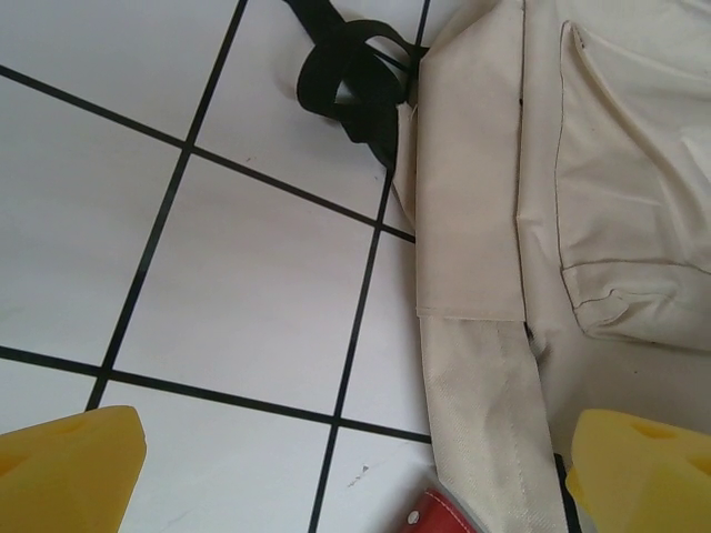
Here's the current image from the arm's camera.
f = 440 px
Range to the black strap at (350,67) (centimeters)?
23.1
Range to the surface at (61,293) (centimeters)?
16.4
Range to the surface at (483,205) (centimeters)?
23.0
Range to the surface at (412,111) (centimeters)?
23.5
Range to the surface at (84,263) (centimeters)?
16.9
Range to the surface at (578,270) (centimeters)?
23.2
